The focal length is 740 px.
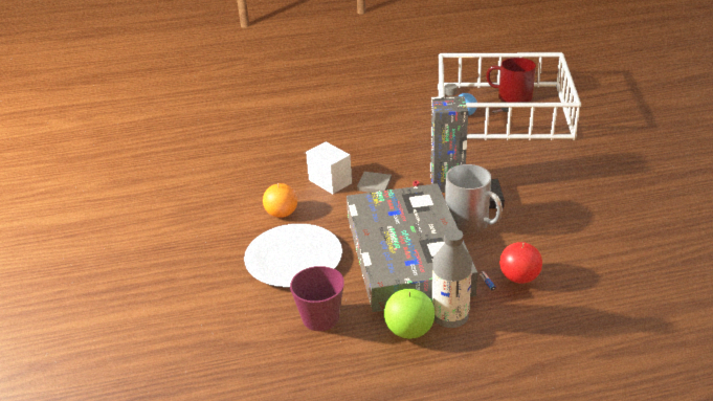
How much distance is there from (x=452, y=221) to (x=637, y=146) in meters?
0.576

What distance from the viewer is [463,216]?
1427mm

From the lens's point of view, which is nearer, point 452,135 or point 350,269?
point 350,269

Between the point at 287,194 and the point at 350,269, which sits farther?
the point at 287,194

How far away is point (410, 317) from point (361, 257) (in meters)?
0.195

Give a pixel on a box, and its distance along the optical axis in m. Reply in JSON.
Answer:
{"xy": [447, 136], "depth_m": 1.492}

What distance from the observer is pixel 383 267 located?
4.255 feet

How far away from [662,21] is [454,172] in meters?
1.211

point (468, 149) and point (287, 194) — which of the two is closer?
point (287, 194)

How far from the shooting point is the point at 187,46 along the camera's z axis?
2258 millimetres

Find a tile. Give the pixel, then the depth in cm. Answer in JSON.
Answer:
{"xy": [374, 182], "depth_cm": 159.9}

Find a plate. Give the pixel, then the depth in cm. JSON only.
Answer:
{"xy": [291, 252], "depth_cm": 142.7}

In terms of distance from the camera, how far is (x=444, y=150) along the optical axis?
151.1cm

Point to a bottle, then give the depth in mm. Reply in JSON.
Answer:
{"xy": [451, 281], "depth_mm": 1187}

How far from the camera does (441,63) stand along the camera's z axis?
1869 mm

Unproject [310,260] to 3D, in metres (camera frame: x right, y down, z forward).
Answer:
(-0.088, 0.114, 1.406)

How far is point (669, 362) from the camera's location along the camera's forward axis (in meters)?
1.160

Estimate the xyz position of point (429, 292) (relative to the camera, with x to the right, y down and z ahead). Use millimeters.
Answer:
(128, 161, 1283)

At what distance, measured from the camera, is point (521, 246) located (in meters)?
1.306

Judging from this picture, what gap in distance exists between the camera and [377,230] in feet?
4.537

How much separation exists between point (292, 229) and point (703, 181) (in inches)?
34.77
